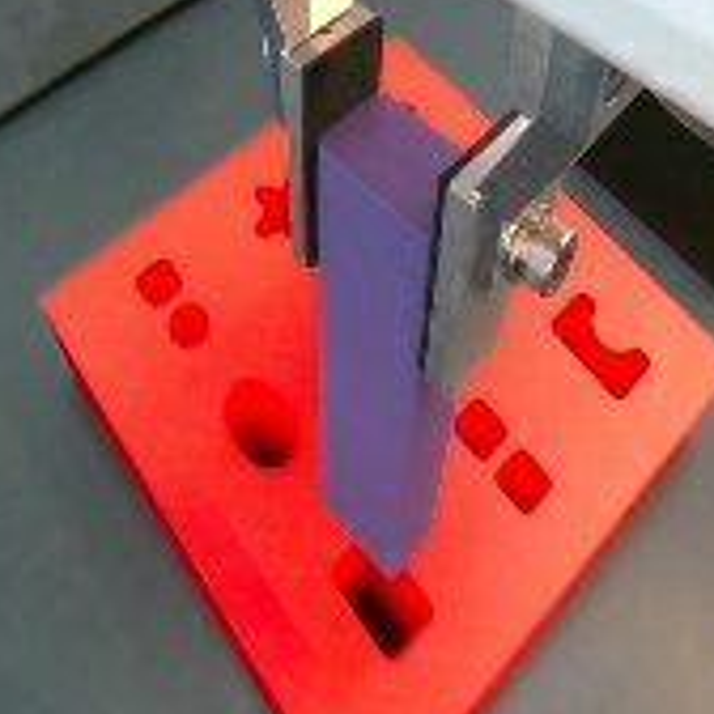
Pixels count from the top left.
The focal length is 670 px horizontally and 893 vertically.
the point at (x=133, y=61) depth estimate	0.455 meters.
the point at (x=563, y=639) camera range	0.293 meters.
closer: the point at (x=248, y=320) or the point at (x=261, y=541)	The point at (x=261, y=541).
